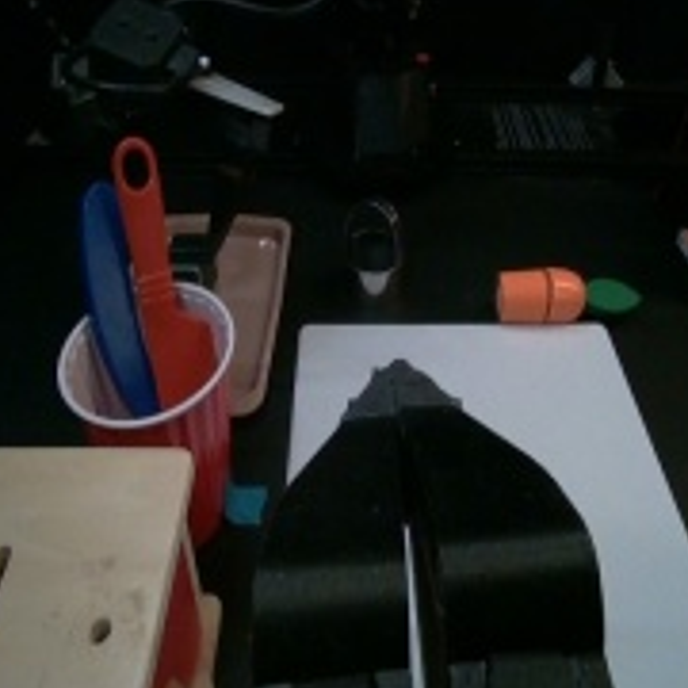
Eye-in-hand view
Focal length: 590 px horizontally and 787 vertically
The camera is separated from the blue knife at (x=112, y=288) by 33 centimetres.
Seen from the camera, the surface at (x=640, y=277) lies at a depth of 52 centimetres.
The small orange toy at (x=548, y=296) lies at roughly 47 centimetres from the camera.
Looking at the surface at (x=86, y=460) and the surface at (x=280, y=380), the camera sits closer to the surface at (x=86, y=460).
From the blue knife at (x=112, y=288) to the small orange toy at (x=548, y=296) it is 32 centimetres.
